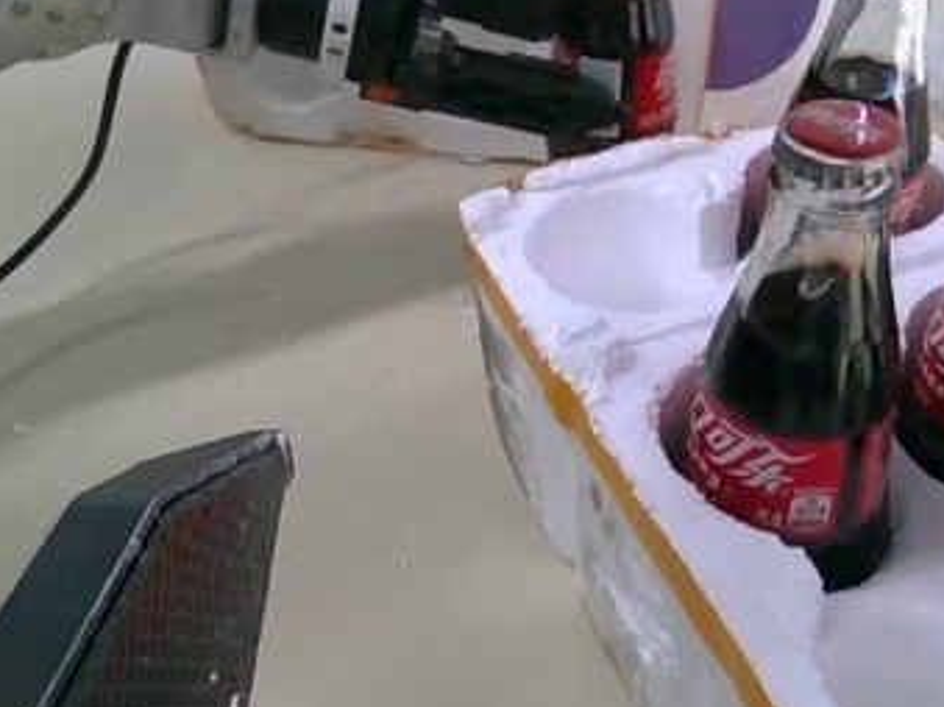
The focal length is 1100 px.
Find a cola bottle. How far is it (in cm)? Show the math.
Pixel: (789, 432)
Edges: (787, 542), (810, 105)
Span in pixels = √((810 - 787)² + (542 - 105)²) = 438 px
Real span ≈ 10.6 cm
Depth = focal length × real span / span in pixels = 1100 × 10.6 / 438 = 26.6 cm
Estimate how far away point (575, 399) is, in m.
0.305
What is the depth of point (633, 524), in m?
0.286
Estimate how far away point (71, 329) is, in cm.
47.2
